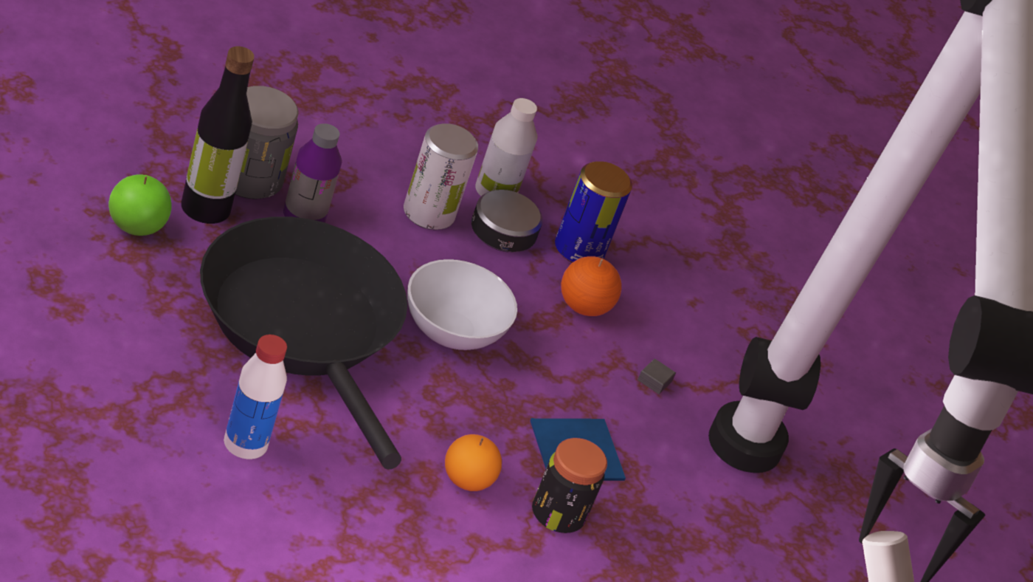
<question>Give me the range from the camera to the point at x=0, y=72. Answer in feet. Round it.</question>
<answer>9</answer>
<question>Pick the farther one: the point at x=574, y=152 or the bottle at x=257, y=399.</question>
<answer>point at x=574, y=152</answer>
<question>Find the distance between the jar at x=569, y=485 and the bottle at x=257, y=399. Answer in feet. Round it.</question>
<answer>1</answer>
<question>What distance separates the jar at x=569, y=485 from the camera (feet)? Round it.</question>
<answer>8</answer>
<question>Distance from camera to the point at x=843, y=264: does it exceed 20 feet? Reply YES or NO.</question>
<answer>NO</answer>
